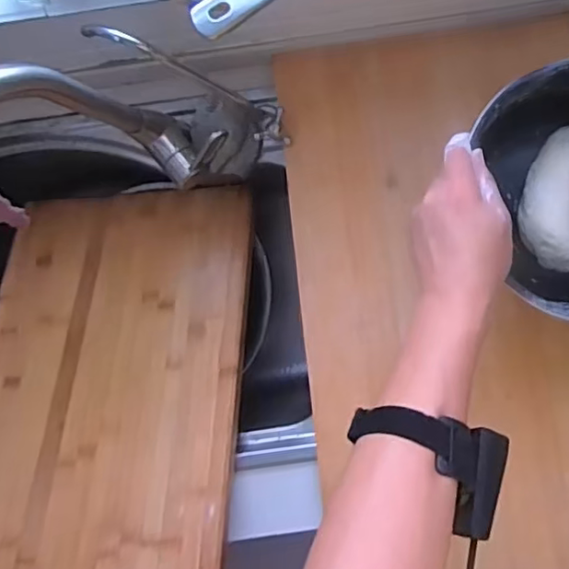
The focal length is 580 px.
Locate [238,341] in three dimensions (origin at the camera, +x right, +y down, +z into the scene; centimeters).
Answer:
(-4.8, 6.2, 75.4)

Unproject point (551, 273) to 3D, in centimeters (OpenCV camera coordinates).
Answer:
(29.6, -1.1, 60.6)

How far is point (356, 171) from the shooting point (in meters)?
0.657

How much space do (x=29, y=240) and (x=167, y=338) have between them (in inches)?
10.19

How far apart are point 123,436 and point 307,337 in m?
0.241

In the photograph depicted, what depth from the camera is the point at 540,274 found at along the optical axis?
0.611 meters

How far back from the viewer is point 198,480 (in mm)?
707

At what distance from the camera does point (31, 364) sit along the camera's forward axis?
0.811 metres

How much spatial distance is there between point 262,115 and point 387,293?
0.250 metres

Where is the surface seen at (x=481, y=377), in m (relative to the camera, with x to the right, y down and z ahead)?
(0.222, 0.102, 0.641)

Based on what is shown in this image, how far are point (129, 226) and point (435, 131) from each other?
44.3 centimetres

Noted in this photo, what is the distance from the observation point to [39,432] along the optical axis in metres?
0.776

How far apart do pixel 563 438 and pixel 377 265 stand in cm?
27.9

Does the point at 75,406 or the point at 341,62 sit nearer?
the point at 341,62

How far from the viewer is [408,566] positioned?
0.340 m

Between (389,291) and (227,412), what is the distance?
232 millimetres

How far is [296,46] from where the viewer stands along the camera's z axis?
648 mm

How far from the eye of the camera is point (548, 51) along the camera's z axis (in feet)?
2.026

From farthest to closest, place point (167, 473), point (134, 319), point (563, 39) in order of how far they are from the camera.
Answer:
point (134, 319)
point (167, 473)
point (563, 39)

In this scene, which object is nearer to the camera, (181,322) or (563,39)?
(563,39)

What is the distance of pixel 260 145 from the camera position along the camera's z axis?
2.266 feet

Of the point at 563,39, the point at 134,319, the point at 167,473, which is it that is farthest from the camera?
the point at 134,319

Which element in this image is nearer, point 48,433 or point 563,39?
point 563,39
